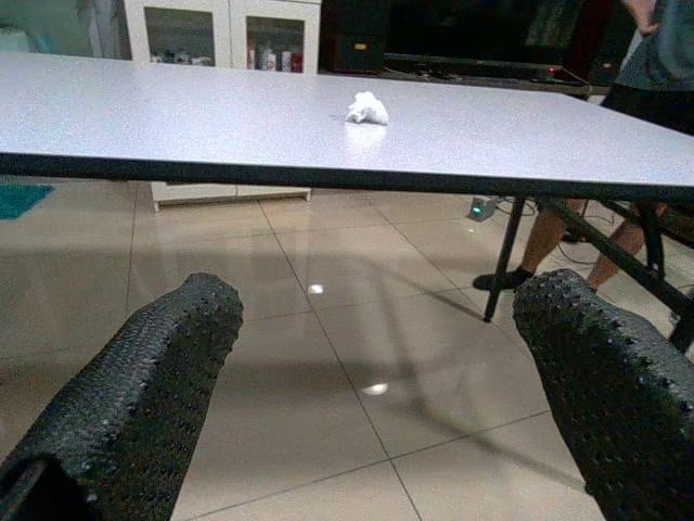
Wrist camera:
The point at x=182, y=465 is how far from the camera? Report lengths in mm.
75 millimeters
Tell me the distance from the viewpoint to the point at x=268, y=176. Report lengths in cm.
43.9 centimeters
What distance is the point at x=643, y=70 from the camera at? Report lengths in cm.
103.2 centimeters
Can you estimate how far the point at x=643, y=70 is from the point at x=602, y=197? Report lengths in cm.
76.8 centimeters
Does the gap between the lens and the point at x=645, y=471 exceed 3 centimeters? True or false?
true
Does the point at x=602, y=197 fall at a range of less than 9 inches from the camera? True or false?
false
